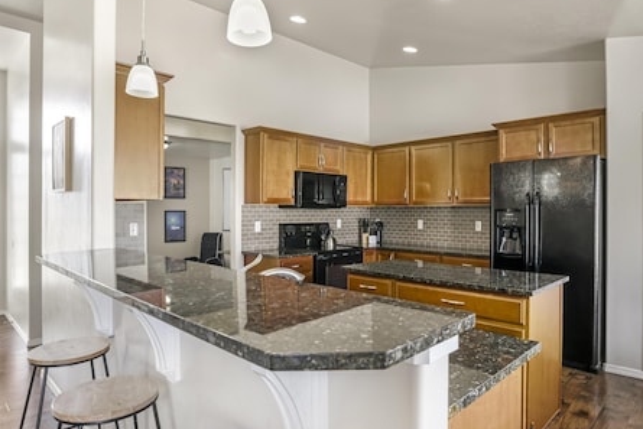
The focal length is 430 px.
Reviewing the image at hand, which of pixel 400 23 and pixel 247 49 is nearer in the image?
pixel 400 23

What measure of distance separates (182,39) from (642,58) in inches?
159

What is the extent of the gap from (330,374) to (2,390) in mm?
3597

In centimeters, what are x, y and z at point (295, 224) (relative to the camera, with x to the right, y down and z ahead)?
(-30, 12, 511)

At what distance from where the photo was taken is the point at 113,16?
105 inches

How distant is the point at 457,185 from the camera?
15.8ft

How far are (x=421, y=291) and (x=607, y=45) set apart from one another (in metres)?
2.73

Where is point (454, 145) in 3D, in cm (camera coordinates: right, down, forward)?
(154, -80, 483)

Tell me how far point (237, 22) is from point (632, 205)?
11.2ft

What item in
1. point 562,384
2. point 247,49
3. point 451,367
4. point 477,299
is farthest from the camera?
point 247,49

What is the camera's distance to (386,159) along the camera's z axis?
18.2 ft

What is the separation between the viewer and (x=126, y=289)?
4.51ft

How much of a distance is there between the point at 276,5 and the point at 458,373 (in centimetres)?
370

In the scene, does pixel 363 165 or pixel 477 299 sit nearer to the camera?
pixel 477 299

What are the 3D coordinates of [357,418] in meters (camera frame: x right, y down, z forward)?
(0.08, 0.45, 0.94)

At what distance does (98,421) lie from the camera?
1.49 m

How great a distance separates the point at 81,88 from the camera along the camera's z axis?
277cm

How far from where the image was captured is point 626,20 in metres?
3.10

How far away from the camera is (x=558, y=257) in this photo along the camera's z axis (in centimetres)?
359

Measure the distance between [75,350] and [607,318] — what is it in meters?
3.87

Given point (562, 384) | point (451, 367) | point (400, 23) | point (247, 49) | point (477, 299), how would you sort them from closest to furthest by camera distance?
1. point (451, 367)
2. point (477, 299)
3. point (562, 384)
4. point (400, 23)
5. point (247, 49)

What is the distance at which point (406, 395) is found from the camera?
86 centimetres
